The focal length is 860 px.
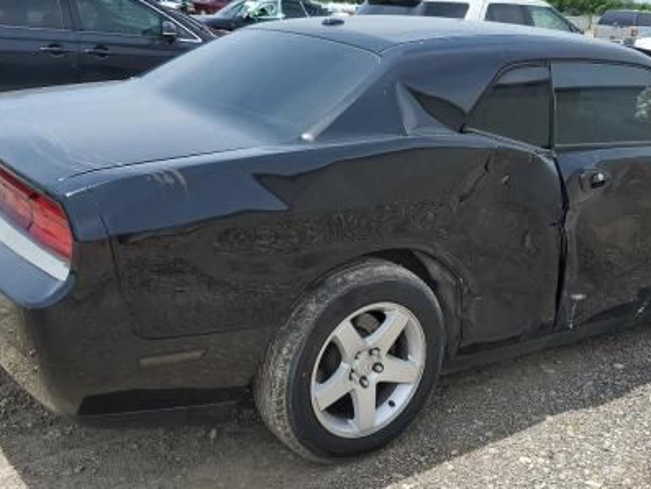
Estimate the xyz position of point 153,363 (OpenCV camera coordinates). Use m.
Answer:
(-0.51, 0.35, 2.63)

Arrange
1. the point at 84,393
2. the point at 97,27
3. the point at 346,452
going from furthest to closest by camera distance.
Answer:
the point at 97,27
the point at 346,452
the point at 84,393

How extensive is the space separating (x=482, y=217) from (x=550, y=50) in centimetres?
89

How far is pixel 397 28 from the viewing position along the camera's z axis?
3600 millimetres

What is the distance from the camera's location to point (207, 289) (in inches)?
104

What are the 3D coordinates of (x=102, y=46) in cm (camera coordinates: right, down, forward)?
(-206, -184, 816)

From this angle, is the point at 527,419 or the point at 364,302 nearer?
the point at 364,302

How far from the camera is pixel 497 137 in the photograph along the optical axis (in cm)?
327

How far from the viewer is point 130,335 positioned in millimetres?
2563

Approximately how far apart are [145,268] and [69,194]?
29 centimetres

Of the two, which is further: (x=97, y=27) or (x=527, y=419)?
(x=97, y=27)

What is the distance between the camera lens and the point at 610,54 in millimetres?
3767

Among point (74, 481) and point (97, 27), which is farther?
point (97, 27)

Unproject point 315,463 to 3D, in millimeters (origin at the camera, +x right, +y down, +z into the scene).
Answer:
(-33, 772, 3075)

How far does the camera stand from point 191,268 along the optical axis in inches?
102

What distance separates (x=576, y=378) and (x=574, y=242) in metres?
0.69

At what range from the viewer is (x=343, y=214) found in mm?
2839

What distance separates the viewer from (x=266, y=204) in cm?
269

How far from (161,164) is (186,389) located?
0.70 meters

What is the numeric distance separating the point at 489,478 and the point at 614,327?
116 cm

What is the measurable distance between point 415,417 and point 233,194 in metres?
1.15

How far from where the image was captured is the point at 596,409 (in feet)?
11.6

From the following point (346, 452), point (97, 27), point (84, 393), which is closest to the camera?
point (84, 393)
